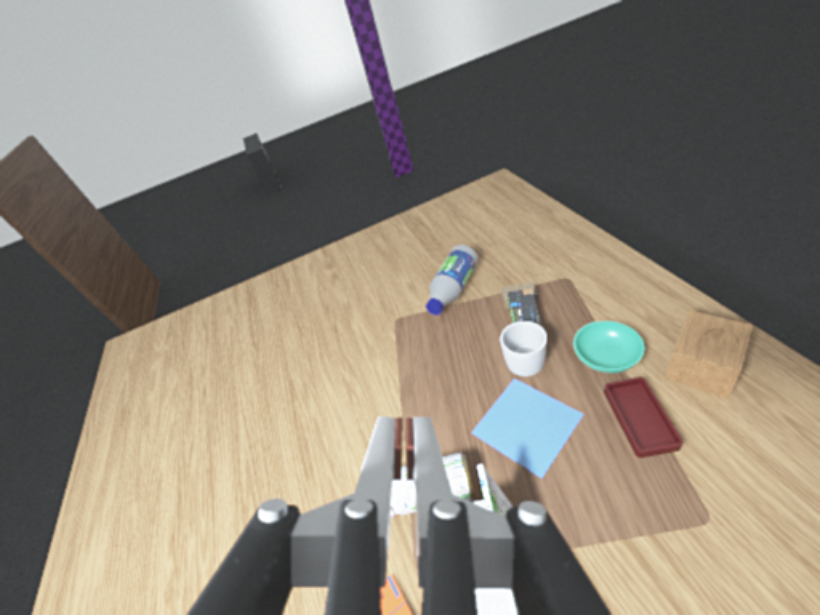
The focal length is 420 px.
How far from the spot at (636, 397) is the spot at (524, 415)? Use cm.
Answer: 14.6 centimetres
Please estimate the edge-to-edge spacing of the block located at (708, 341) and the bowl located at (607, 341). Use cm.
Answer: 3.2 centimetres
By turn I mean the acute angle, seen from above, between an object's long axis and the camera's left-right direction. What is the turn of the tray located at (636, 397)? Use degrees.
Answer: 85 degrees
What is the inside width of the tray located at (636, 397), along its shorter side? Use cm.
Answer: 4.6 centimetres
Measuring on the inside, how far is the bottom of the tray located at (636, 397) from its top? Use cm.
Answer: 1.1 centimetres
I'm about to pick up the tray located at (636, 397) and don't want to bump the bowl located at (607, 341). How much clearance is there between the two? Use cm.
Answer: 1.1 centimetres
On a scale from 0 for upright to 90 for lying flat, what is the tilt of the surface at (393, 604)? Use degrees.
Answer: 82 degrees
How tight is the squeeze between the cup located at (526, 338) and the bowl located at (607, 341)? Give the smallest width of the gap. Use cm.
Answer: 3.9 centimetres
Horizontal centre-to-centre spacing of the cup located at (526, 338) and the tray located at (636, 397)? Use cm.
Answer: 16.8 centimetres
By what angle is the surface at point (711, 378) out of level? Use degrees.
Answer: 90 degrees
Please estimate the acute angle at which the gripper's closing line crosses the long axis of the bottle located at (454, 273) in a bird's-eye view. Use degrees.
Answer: 63 degrees
